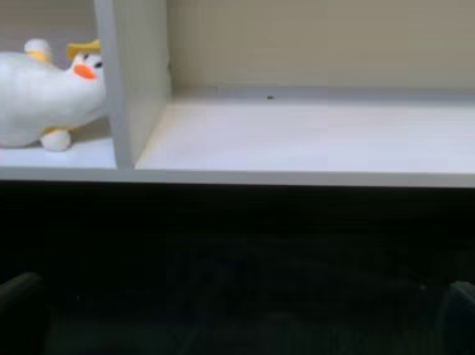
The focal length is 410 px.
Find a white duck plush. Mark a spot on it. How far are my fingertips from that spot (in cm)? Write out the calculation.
Where the fingertips would meet: pixel (245, 284), depth ≈ 9.9 cm
White duck plush: pixel (35, 101), depth ≈ 30.0 cm
Forward = object depth - fingertip depth = 30.0 - 9.9 = 20.1 cm
Right of the fingertips ≈ -15.3 cm
Down from the fingertips ≈ -7.2 cm
Distance = √(forward² + right² + down²) = √(20.1² + (-15.3)² + (-7.2)²) = 26.3 cm
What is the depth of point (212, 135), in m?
0.366
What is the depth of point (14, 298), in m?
0.082
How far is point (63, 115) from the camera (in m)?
0.308
